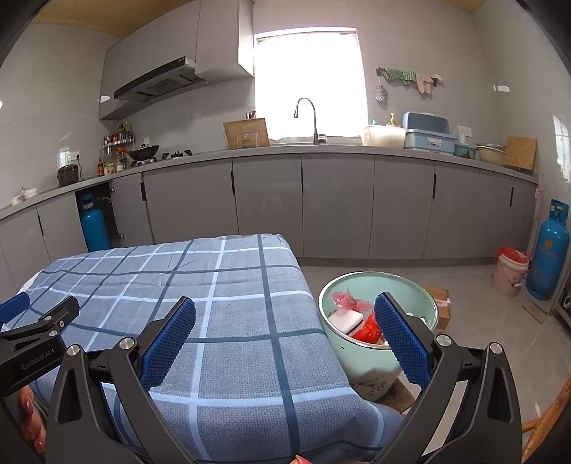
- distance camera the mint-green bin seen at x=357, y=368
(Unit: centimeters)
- 28.5 cm.
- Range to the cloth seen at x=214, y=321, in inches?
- 12.7 in.
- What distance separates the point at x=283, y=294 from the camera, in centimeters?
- 39.0 cm.
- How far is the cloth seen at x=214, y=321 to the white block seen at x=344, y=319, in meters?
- 0.226 m.
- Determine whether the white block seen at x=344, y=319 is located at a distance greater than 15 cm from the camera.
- Yes.
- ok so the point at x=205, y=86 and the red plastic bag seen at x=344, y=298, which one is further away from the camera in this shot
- The point at x=205, y=86.
